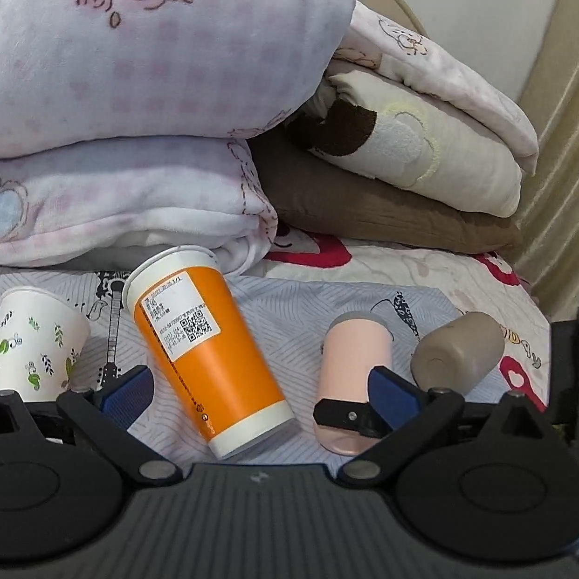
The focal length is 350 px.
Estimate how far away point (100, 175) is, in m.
0.256
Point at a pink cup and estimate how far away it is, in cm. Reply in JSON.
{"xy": [354, 368], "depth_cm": 24.9}
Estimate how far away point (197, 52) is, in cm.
19.9
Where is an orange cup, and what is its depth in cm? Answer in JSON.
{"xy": [207, 350], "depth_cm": 21.0}
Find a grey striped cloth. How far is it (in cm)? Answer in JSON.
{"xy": [291, 303], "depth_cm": 35.5}
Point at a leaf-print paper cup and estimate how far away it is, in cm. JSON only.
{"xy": [37, 343], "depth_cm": 18.4}
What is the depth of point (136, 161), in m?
0.265
